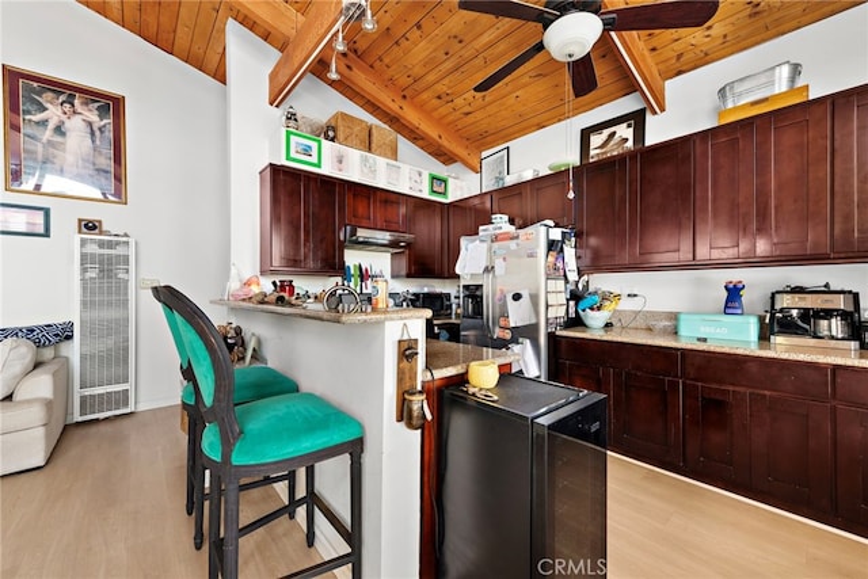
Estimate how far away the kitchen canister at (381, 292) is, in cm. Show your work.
Edge pixels: (379, 277), (379, 310)
Physical span ≈ 11.7 cm
Span in pixels = 310 - 277 = 33 px
Focal length ≈ 340 px
Depth = focal length × physical span / span in pixels = 340 × 11.7 / 33 = 120.5 cm
